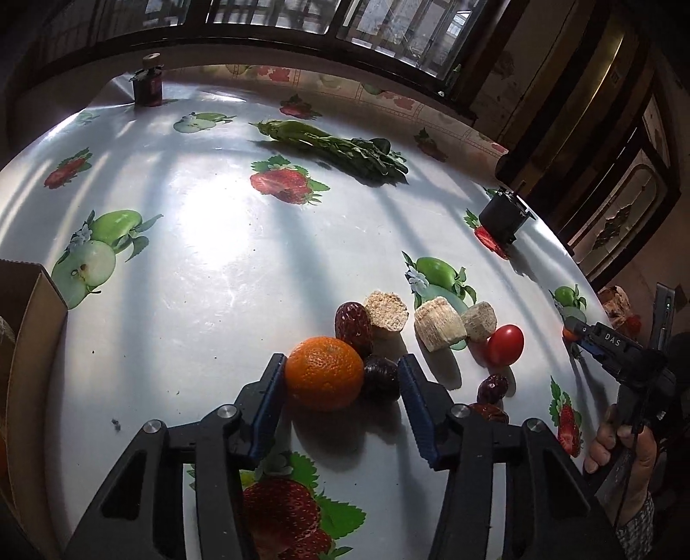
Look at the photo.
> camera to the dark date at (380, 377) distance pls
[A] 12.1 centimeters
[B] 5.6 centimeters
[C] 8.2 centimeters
A
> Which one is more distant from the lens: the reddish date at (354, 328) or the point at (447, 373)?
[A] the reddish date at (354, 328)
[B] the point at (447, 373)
B
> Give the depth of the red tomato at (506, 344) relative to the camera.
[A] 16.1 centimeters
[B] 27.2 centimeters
A
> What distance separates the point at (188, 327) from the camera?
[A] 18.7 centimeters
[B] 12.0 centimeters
B
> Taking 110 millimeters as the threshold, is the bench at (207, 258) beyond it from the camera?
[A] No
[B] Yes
B
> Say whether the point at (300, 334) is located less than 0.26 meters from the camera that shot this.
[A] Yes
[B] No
A
